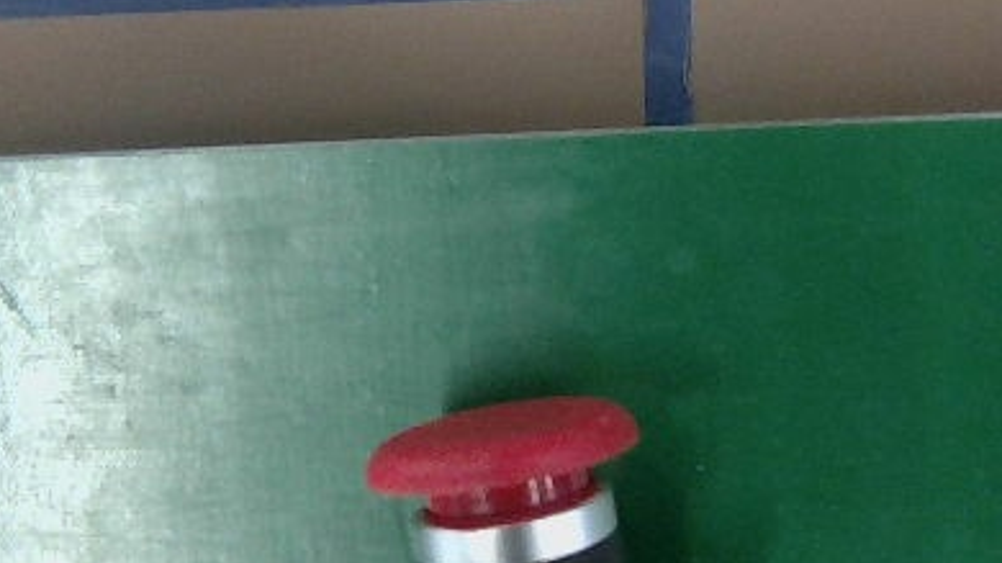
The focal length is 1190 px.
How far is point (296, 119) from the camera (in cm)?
25.4
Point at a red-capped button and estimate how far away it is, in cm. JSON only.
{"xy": [504, 461], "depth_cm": 16.5}
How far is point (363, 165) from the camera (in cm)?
18.5
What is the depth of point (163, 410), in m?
0.191
